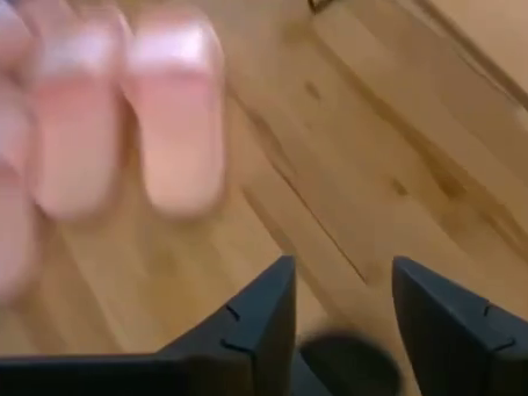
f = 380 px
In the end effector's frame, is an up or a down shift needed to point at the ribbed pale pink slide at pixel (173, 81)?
up
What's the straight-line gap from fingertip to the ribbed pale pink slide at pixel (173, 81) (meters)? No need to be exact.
approximately 0.36 meters
